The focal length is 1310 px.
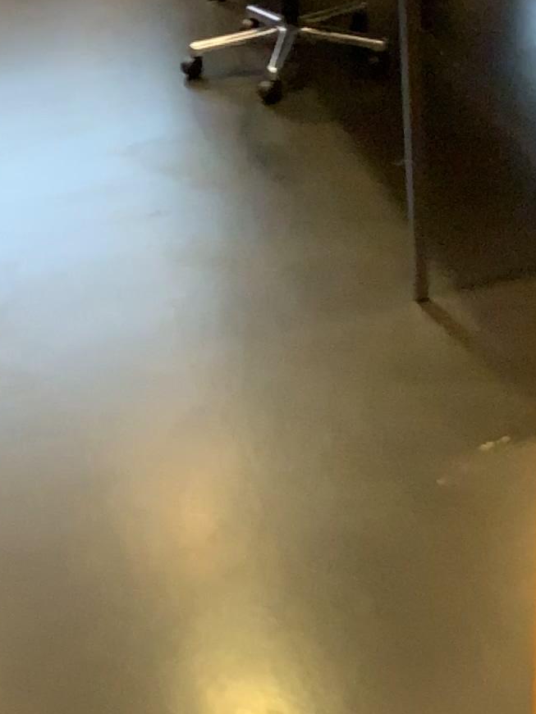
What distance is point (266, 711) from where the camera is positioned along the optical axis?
182 centimetres

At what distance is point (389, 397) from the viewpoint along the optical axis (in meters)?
2.47

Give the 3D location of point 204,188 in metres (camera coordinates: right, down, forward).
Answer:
(-0.16, -0.42, 3.34)

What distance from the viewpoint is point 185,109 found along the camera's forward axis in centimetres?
382

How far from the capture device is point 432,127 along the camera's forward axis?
11.5 ft

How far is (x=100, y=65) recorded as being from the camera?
13.8 ft

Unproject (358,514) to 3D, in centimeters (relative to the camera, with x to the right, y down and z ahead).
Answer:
(15, 26, 218)

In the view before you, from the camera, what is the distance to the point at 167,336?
9.01 feet

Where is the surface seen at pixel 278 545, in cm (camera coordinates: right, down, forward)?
(2, 31, 213)

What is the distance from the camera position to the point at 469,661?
6.11 feet

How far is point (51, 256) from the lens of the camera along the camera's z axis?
10.2 ft

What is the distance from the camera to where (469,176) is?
3.24m
